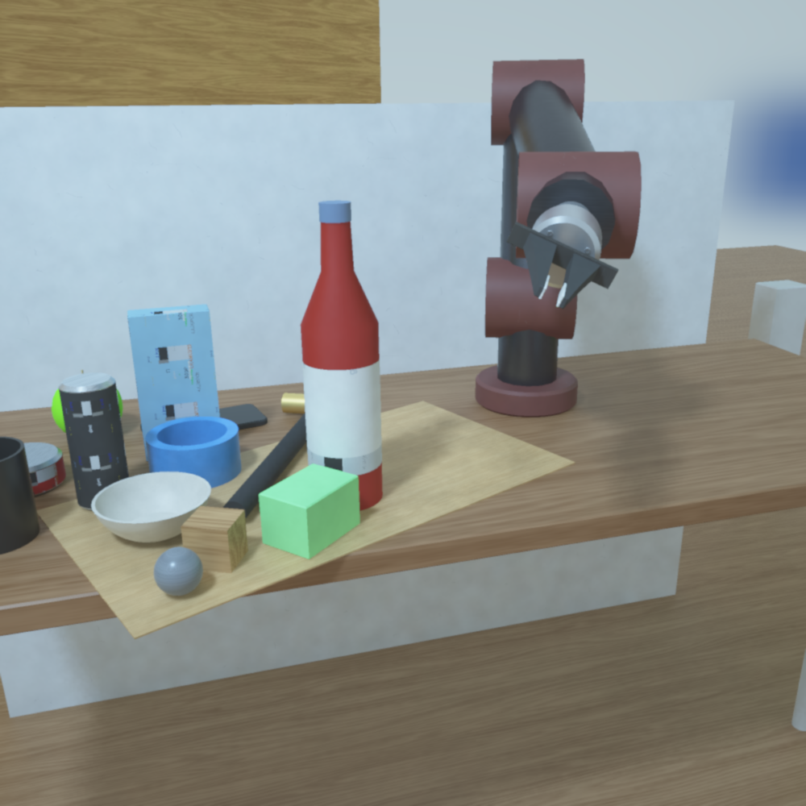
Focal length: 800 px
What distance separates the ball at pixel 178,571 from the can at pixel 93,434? 209 mm.
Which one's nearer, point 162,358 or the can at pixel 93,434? The can at pixel 93,434.
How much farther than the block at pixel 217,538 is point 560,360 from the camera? 604 mm.
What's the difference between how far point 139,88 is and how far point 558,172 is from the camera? 3364 mm.
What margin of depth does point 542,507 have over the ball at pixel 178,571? 165 mm.
